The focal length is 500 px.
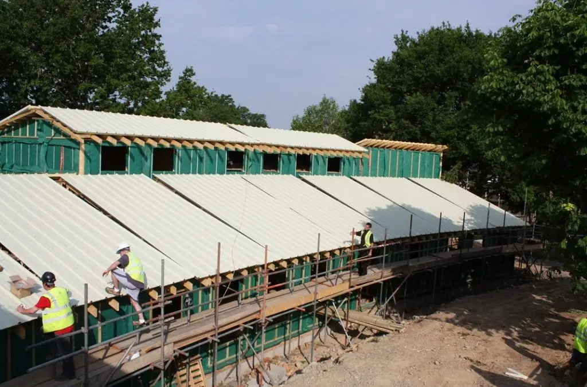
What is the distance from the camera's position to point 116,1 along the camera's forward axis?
34938mm

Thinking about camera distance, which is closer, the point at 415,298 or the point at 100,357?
the point at 100,357

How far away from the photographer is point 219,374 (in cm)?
1396

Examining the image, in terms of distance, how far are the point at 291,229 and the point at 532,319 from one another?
8.98 metres

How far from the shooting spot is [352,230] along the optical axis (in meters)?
15.4

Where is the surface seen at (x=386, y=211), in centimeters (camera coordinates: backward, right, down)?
(-2075, 381, 76)

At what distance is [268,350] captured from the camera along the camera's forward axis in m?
15.6

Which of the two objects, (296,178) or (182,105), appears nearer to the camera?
(296,178)

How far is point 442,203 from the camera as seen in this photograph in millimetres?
25188

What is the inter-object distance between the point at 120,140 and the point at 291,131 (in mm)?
11021

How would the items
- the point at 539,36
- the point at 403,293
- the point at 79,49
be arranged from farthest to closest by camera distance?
the point at 79,49, the point at 403,293, the point at 539,36

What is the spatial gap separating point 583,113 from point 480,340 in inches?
278

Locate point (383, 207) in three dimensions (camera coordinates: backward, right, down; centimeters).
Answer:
(-2125, 378, 60)

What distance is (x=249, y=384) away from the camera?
14.3m

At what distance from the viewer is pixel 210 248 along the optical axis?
12.8m

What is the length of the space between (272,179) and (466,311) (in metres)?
8.79

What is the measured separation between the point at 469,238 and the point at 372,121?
687 inches

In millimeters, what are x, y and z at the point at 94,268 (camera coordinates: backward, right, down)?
(-10117, -3989, 1497)

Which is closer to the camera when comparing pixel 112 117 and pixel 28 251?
pixel 28 251

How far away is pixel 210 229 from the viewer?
13844 millimetres

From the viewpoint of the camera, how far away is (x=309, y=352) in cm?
1655

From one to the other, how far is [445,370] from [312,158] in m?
11.8

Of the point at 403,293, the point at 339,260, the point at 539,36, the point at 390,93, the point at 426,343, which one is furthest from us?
the point at 390,93
